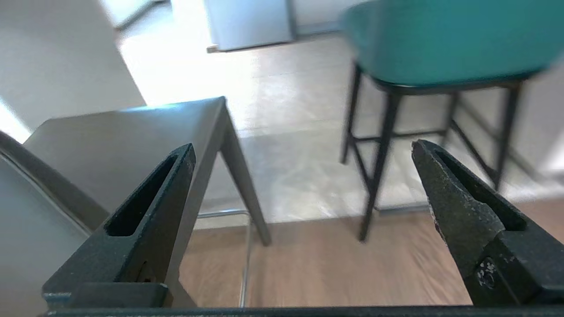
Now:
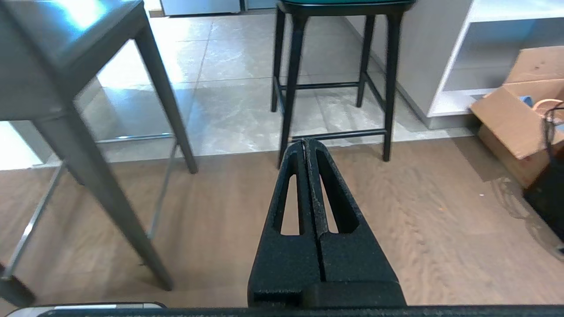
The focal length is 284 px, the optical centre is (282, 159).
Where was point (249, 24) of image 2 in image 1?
[302, 54]
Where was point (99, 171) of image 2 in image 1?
out of view
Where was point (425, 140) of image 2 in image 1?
[536, 199]
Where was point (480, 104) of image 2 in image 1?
out of view
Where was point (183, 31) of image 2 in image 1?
[239, 67]
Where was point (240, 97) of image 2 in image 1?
[305, 146]
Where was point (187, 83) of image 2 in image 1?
[247, 130]
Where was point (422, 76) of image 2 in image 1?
[530, 125]
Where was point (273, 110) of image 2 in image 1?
[344, 161]
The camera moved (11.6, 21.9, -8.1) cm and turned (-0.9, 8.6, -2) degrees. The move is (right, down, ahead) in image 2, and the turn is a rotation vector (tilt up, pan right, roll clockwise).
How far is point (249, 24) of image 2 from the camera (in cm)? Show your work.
In image 1: (302, 54)
Lens distortion: small
Without the rotation = (302, 54) rotated by (0.9, -8.6, 2) degrees = (263, 49)
Disparity in y = 49 - 24 = 25 px
Pixels from centre = 49 - 159 = -110 px
Depth = (focal length * move down - pixels from centre * move ahead) / disparity = (284 * 21.9 - (-110) * (-8.1)) / 25 = (6219.6 - 891) / 25 = 5328.6 / 25 = 213.1 cm
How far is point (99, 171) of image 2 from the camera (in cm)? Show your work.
In image 1: out of view, so can't triangulate
Depth by eye ≈ 45.0 cm
